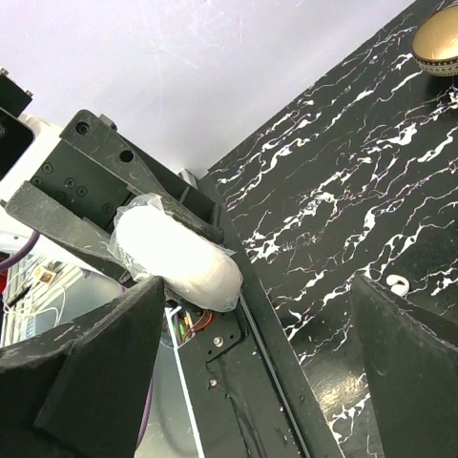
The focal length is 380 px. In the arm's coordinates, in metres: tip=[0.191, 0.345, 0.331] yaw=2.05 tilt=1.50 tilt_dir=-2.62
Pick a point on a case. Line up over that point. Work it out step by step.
Case: at (181, 260)
Spot straight below the gripper: (419, 407)
Offset right in the picture ~ -0.022 m
Offset up in the picture ~ 0.007 m
Picture right, in the arm's axes = (cos(yaw), sin(yaw)) = (cos(2.05), sin(2.05)) = (-0.461, 0.887)
Picture up, in the arm's axes = (-sin(yaw), cos(yaw)) = (-0.887, -0.461)
Move = offset right * picture right + offset up * picture up = -0.022 * (-0.461, 0.887) + 0.007 * (-0.887, -0.461) = (0.004, -0.023) m
New position = tip + move = (0.191, 0.345) + (0.004, -0.023) = (0.195, 0.322) m
Distance to move = sqrt(0.004**2 + (-0.023)**2) = 0.023 m
Lined up already (within 0.02 m)? 0.023 >= 0.02, so no
